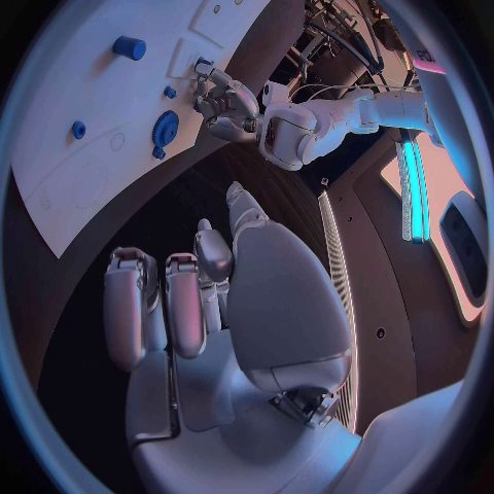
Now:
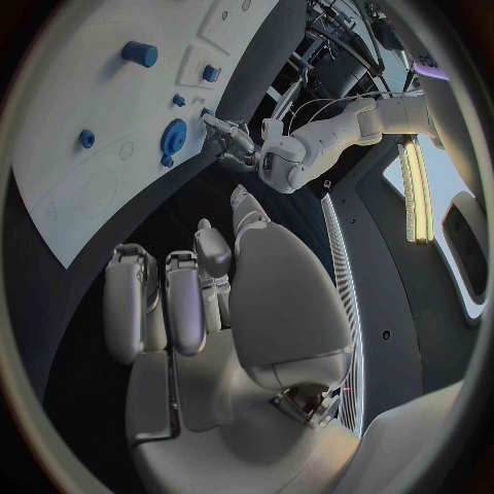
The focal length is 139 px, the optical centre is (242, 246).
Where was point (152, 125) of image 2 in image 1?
[143, 116]
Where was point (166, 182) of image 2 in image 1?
[158, 174]
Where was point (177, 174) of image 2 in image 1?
[170, 166]
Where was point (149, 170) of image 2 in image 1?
[141, 161]
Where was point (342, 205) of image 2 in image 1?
[339, 203]
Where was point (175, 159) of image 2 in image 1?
[167, 150]
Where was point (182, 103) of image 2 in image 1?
[173, 95]
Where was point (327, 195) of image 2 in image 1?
[324, 192]
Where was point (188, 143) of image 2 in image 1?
[181, 135]
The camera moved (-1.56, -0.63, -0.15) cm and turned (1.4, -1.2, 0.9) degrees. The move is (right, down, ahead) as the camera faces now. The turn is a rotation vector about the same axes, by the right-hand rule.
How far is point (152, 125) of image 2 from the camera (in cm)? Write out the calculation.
In image 1: (143, 116)
Lens distortion: too large to triangulate
Depth by eye ≈ 15.7 cm
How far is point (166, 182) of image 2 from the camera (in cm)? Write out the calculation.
In image 1: (158, 174)
Lens distortion: too large to triangulate
Depth by eye ≈ 32.2 cm
